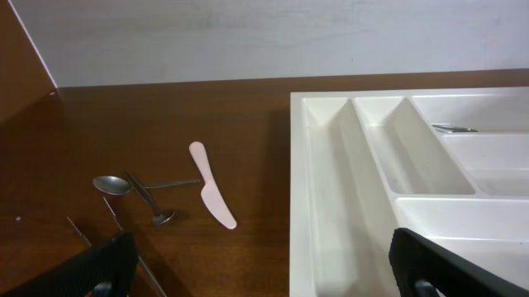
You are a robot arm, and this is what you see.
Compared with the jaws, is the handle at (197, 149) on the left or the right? left
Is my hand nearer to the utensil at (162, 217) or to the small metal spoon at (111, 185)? the utensil
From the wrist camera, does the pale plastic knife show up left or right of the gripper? left
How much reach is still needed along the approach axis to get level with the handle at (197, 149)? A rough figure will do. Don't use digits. two hundred ninety millimetres
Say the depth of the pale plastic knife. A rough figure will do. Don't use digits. three hundred twenty-two millimetres
